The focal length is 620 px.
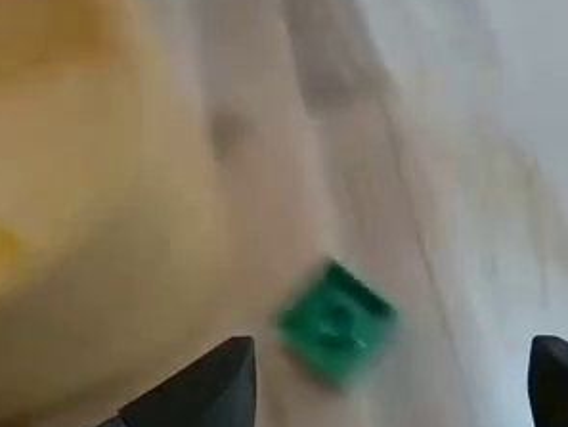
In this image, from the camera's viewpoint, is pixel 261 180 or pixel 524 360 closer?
pixel 524 360

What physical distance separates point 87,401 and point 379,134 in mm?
163

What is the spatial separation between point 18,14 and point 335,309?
0.611 ft

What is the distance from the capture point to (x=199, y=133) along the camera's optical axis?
297mm

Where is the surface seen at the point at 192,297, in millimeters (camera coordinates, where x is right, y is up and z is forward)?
(-35, -33, 239)

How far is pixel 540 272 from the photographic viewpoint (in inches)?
9.21

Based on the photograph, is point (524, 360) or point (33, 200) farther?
point (33, 200)

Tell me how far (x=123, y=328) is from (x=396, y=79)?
0.17 m

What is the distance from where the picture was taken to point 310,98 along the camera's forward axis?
293 millimetres

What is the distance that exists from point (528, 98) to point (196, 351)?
0.590 ft

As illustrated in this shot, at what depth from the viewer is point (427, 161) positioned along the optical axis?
0.27 meters

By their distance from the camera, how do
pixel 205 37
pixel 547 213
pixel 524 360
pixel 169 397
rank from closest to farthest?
1. pixel 169 397
2. pixel 524 360
3. pixel 547 213
4. pixel 205 37

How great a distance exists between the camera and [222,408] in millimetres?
81

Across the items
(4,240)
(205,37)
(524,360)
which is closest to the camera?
(524,360)

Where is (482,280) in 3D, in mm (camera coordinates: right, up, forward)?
(79, -26, 237)

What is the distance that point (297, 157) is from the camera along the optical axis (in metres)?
0.28

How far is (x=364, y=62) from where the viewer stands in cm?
29.7

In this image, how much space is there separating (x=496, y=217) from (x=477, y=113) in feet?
0.17

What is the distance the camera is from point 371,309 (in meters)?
0.22

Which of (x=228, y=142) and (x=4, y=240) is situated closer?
(x=4, y=240)

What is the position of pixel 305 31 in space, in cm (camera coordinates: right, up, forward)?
(1.1, 8.9, 31.3)

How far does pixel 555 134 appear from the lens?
26.0 cm

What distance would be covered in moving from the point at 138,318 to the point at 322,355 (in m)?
0.07
